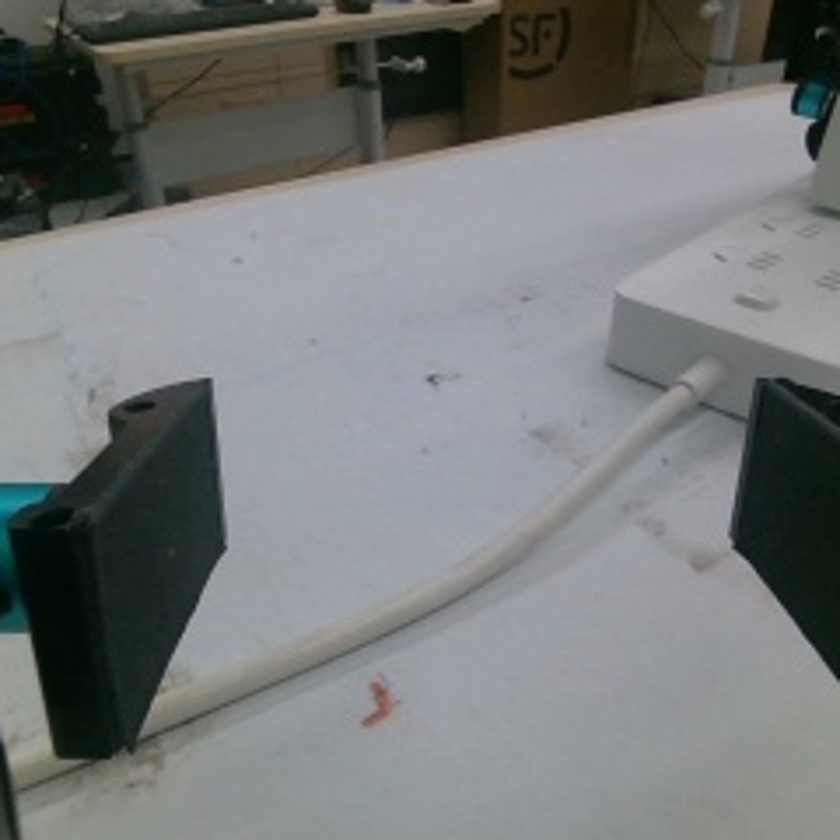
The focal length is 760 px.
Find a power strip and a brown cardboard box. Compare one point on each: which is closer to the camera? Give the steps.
Power strip: pixel (813, 295), depth: about 26.0 cm
Brown cardboard box: pixel (551, 57), depth: about 248.7 cm
Comparison: 26.0 < 248.7
Closer to the camera: power strip
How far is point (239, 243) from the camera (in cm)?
40.6
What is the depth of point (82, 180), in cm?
248.4
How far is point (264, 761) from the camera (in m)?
0.162
